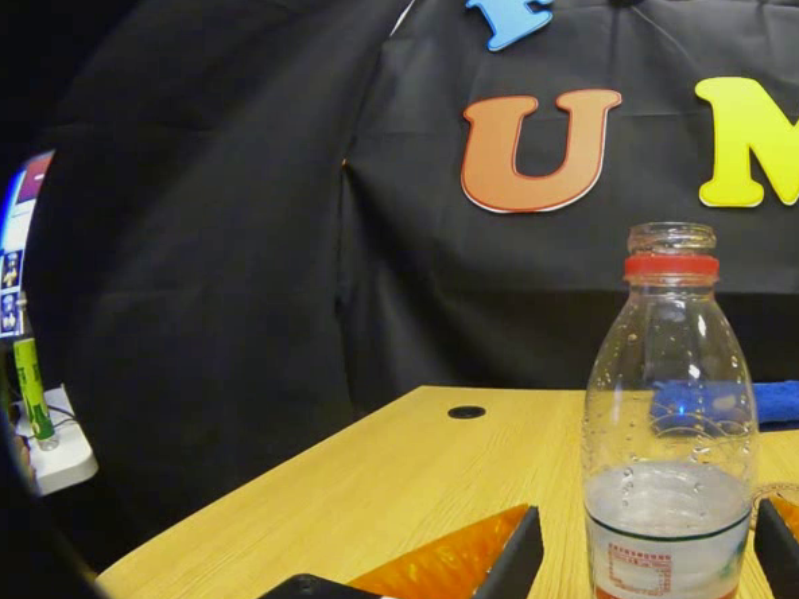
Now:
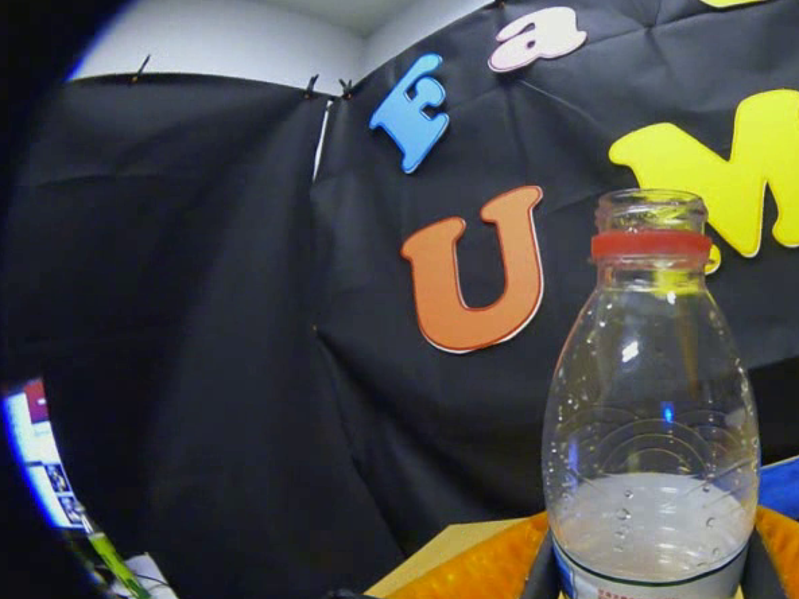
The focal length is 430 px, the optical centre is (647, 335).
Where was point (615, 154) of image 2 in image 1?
[700, 89]
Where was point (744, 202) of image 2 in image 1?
[796, 161]
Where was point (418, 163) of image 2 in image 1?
[506, 45]
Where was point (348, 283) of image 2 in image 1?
[396, 130]
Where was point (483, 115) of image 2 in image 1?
[585, 22]
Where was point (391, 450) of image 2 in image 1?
[379, 300]
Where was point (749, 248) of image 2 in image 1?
[789, 197]
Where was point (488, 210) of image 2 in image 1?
[565, 99]
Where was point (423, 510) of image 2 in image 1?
[392, 365]
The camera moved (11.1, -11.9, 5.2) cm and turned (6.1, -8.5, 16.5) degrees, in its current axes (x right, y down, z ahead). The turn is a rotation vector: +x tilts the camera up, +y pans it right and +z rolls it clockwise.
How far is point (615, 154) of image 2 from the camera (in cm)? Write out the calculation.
Match in image 1: (700, 89)
Lens distortion: too large to triangulate
Estimated depth ≈ 64.4 cm
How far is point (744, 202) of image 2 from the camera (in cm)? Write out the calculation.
Match in image 1: (796, 161)
Lens distortion: too large to triangulate
Estimated depth ≈ 60.5 cm
